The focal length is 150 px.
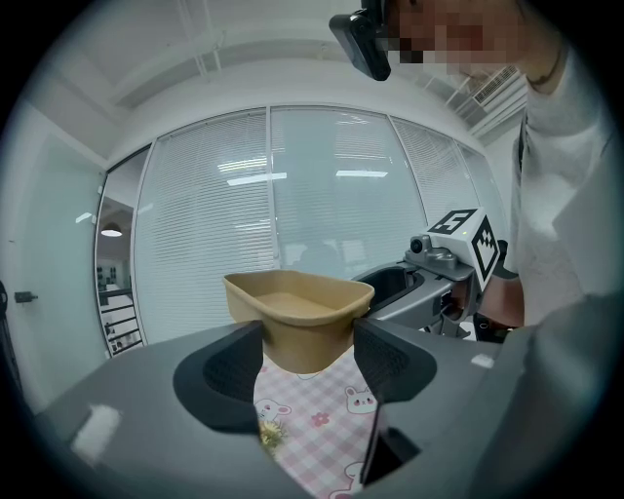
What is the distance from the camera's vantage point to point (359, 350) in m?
0.080

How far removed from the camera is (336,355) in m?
0.089

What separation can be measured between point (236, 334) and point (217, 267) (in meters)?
0.847

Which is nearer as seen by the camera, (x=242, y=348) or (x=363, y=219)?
(x=242, y=348)

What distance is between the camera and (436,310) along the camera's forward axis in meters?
0.096

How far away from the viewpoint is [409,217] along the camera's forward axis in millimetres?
907

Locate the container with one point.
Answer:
(296, 312)

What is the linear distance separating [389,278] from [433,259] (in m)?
0.064

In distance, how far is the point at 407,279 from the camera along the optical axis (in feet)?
0.549

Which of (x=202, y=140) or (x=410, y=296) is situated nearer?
(x=410, y=296)

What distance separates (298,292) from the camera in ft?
0.553

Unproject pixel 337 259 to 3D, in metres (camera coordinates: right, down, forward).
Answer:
(0.145, 0.061, 0.824)

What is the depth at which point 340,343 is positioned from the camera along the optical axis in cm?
8.7

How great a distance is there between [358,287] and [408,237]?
97.8cm

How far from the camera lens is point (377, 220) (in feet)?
2.872

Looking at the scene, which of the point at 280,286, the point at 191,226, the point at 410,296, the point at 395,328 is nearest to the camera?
the point at 395,328

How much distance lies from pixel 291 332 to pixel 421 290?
0.111m

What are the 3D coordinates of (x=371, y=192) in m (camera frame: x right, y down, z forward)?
(0.391, -0.372, 0.890)
